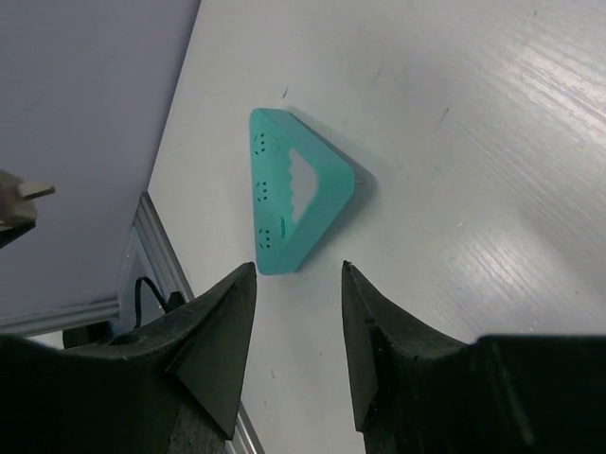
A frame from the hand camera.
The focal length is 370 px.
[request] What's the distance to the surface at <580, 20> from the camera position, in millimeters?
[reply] The surface at <580, 20> sits about 180 millimeters away.
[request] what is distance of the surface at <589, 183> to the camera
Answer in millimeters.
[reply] Estimated at 181 millimeters.
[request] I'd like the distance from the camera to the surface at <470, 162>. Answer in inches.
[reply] 8.8 inches or so.
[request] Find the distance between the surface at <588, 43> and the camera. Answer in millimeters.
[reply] Roughly 178 millimeters from the viewpoint.
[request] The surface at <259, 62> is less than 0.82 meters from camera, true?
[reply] yes
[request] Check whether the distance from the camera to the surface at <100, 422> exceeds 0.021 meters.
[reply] yes
